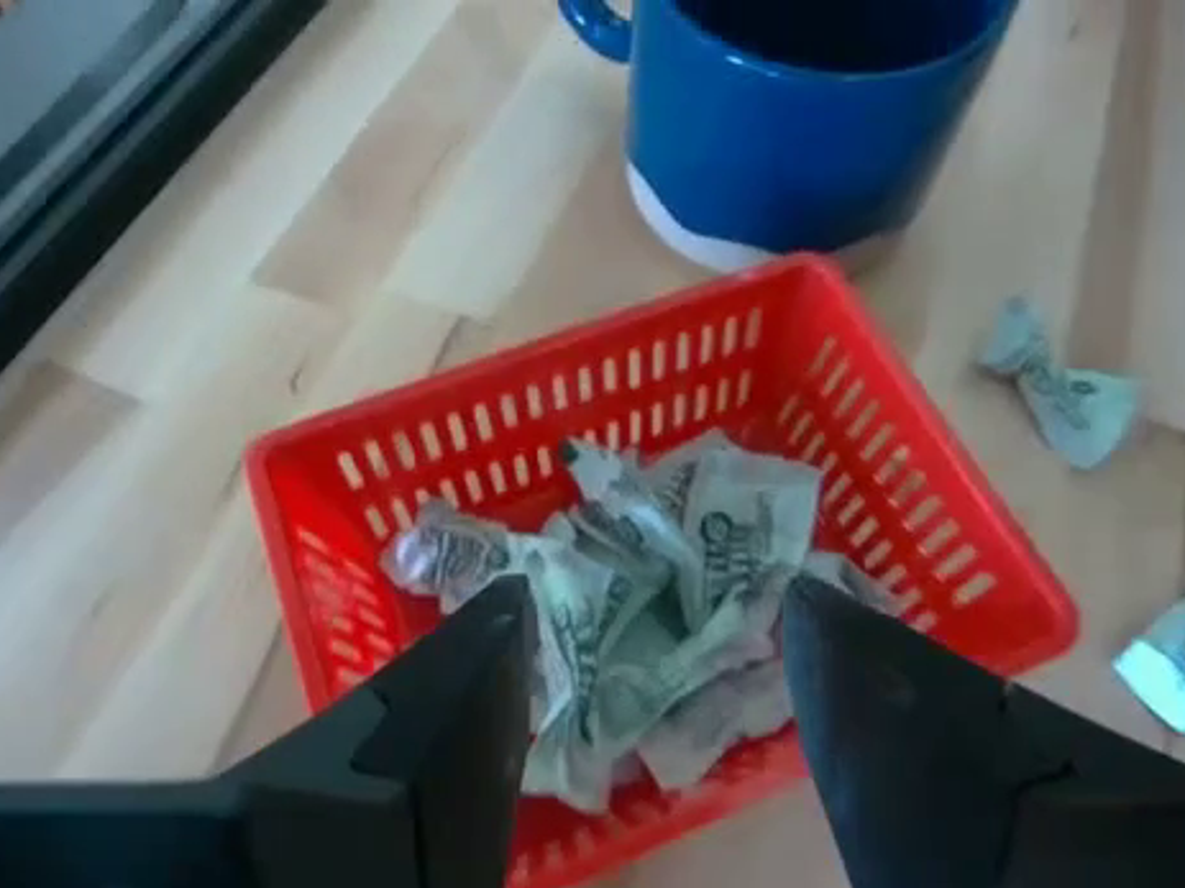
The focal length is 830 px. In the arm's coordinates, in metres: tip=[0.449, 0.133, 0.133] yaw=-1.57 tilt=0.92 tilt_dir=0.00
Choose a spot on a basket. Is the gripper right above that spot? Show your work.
Basket: pixel (751, 356)
Spot straight below the gripper: (628, 774)
Offset right in the picture ≈ 0.036 m
Offset up in the picture ≈ 0.110 m
Picture right, in the arm's axes = (cos(yaw), sin(yaw)) = (cos(-1.57), sin(-1.57)) = (0.001, -1.000)
Picture up, in the arm's axes = (-sin(yaw), cos(yaw)) = (1.000, 0.001)
Move = offset right * picture right + offset up * picture up = 0.036 * (0.001, -1.000) + 0.110 * (1.000, 0.001) = (0.110, -0.036) m
Goal = tip + move = (0.449, 0.133) + (0.110, -0.036) = (0.559, 0.097) m
Distance to move = sqrt(0.110^2 + (-0.036)^2) = 0.116 m
Lined up (within 0.02 m)? 0.116 >= 0.02, so no
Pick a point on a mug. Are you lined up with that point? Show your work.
Mug: pixel (797, 93)
Spot straight below the gripper: (628, 774)
Offset right in the picture ≈ 0.043 m
Offset up in the picture ≈ 0.150 m
Picture right, in the arm's axes = (cos(yaw), sin(yaw)) = (cos(-1.57), sin(-1.57)) = (0.001, -1.000)
Picture up, in the arm's axes = (-sin(yaw), cos(yaw)) = (1.000, 0.001)
Move = offset right * picture right + offset up * picture up = 0.043 * (0.001, -1.000) + 0.150 * (1.000, 0.001) = (0.150, -0.043) m
Goal = tip + move = (0.449, 0.133) + (0.150, -0.043) = (0.599, 0.090) m
Distance to move = sqrt(0.150^2 + (-0.043)^2) = 0.156 m
Lined up (within 0.02 m)? 0.156 >= 0.02, so no
